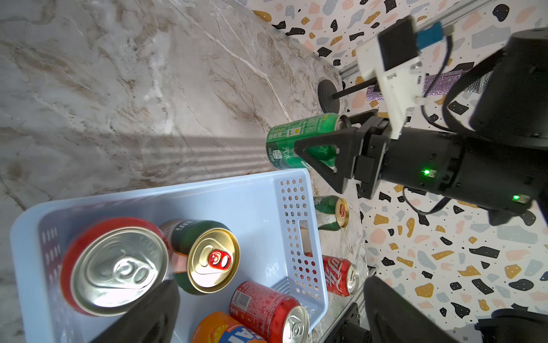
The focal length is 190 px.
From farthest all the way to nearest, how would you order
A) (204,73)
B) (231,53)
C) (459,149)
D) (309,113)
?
1. (309,113)
2. (231,53)
3. (204,73)
4. (459,149)

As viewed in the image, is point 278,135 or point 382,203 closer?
point 278,135

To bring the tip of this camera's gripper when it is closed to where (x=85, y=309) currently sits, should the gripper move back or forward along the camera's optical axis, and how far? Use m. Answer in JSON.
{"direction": "forward", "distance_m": 0.022}

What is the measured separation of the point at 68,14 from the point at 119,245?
0.254 metres

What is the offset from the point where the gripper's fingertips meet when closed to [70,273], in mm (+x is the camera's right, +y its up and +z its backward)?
(-122, -4, -22)

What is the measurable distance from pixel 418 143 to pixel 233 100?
0.953 feet

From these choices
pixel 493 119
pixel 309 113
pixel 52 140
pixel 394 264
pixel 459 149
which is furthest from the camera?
pixel 394 264

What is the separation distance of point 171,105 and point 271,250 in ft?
0.950

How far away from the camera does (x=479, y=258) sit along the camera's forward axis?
1.816ft

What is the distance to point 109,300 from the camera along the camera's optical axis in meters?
0.126

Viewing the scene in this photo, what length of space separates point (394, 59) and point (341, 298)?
1.913 ft

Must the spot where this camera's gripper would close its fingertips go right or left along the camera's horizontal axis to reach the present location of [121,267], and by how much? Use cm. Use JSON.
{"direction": "left", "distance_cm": 10.2}

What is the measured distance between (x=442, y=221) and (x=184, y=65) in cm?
79.6

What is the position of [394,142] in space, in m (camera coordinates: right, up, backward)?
(0.119, 0.032, -0.184)

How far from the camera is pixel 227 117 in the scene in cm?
34.0

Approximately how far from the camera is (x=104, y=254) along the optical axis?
0.415 feet

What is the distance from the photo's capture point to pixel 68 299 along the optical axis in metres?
0.119

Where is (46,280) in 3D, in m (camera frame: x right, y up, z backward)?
(-0.154, -0.065, -0.131)

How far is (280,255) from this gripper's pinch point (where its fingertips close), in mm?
314

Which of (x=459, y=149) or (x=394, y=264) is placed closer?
(x=459, y=149)

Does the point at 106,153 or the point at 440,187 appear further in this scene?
the point at 106,153

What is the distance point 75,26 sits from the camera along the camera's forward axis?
21.4cm

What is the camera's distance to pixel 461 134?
168 mm

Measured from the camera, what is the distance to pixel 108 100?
8.92 inches

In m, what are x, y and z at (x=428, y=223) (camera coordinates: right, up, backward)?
(0.519, -0.136, -0.630)

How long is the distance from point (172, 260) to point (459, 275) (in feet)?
2.662

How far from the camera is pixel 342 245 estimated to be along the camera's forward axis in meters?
0.587
